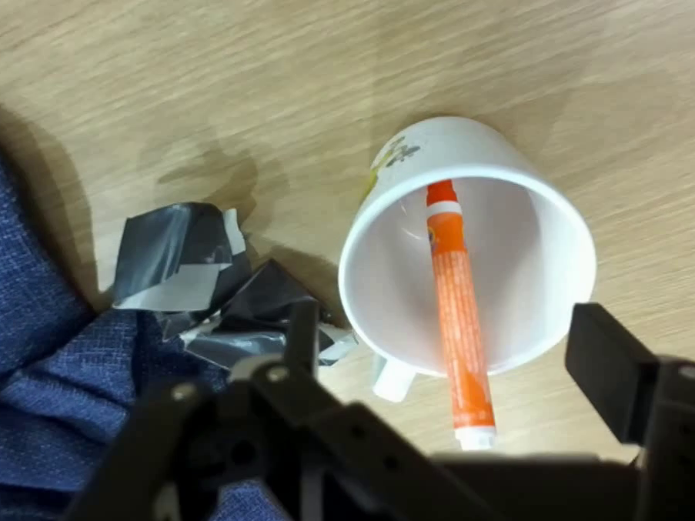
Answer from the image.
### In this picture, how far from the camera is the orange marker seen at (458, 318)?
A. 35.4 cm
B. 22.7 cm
B

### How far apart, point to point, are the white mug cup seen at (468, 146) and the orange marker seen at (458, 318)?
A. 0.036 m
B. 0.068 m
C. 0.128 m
B

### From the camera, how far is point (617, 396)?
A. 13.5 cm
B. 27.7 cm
A

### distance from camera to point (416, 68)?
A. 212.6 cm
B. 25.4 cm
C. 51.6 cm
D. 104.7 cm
B

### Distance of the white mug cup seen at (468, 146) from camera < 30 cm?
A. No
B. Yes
B

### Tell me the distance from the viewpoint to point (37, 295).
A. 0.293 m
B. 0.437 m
A

